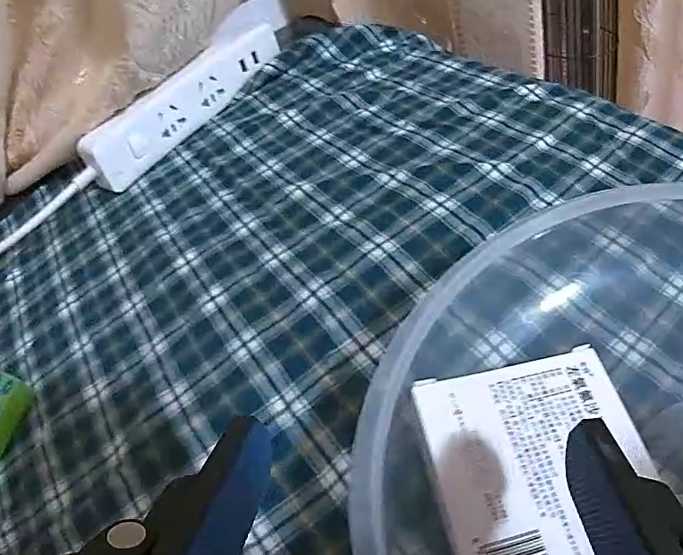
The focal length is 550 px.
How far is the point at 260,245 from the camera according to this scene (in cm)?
28.7

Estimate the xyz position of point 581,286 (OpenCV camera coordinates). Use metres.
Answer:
(0.099, 0.004, 0.213)

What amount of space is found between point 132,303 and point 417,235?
0.519ft

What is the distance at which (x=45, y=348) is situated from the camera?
0.934ft

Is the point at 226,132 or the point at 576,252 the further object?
the point at 226,132

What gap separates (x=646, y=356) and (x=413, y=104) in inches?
9.01

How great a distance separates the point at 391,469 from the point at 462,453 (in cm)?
2.1

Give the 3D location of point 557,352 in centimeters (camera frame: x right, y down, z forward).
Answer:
(8.2, 2.9, 19.8)

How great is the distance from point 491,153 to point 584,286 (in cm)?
10.5

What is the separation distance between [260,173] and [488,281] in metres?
0.189

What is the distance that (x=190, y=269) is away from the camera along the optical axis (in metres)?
0.290

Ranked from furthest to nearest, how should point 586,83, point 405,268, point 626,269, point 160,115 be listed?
point 586,83
point 160,115
point 405,268
point 626,269

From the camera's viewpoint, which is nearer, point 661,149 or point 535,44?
point 661,149

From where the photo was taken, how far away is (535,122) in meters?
0.298

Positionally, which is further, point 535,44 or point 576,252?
point 535,44

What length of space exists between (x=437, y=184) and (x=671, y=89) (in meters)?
0.965

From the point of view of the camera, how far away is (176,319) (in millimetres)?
268

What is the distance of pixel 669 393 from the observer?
17.0 cm

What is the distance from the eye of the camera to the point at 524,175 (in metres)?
0.268

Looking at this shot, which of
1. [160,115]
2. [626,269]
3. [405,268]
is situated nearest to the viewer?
[626,269]

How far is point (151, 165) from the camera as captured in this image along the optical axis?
0.390m

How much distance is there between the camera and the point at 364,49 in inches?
16.87

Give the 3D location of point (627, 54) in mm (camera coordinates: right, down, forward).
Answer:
(434, -352, 722)
